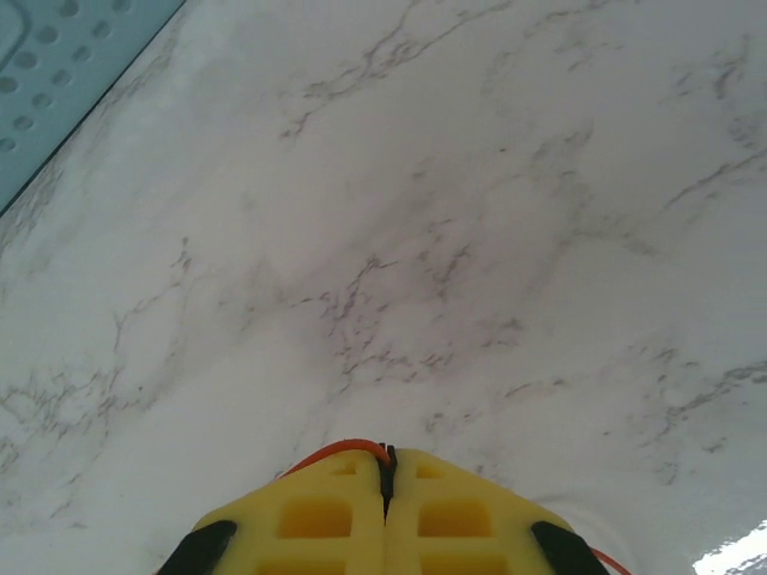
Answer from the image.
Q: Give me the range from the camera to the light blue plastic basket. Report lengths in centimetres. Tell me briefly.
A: The light blue plastic basket sits about 20.5 cm away.
